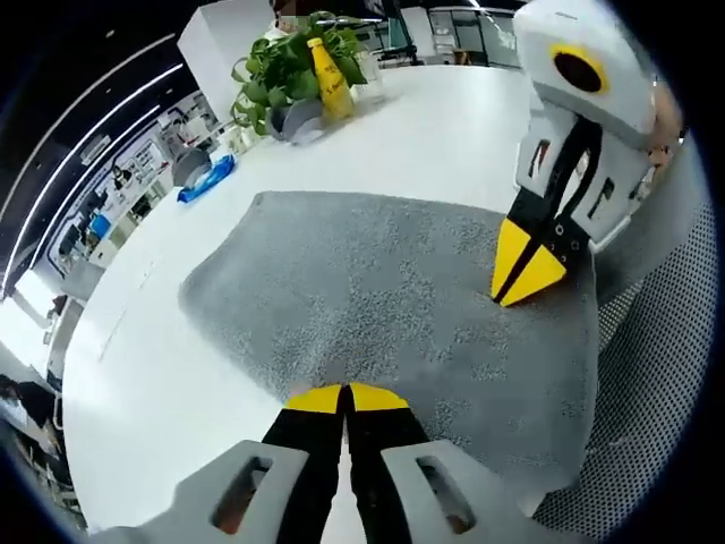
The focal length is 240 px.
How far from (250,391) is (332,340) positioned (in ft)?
0.257

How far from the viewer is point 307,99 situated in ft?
1.194

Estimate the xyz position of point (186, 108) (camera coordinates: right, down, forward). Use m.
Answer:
(-4.014, -4.009, 3.590)

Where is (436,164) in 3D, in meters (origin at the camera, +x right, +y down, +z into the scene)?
(0.097, -0.130, 0.248)

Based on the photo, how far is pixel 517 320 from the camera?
0.118m

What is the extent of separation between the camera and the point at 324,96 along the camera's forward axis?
0.403m

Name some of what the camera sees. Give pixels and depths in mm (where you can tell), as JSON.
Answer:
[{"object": "towel", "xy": [395, 295], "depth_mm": 142}, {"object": "plant", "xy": [278, 67]}, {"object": "white table", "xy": [170, 384], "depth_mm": 169}]

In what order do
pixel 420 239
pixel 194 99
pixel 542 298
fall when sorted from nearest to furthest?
1. pixel 542 298
2. pixel 420 239
3. pixel 194 99

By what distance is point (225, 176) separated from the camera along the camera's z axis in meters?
0.479

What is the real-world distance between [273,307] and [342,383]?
0.086m

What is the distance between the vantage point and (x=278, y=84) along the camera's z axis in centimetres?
38.6

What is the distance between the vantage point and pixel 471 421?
0.093 m

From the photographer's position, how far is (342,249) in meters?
0.190

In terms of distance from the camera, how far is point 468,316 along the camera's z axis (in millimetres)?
125

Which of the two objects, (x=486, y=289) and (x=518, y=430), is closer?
(x=518, y=430)

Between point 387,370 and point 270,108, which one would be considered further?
point 270,108

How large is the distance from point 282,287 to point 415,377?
12.1 cm

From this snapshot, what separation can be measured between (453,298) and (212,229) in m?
0.351
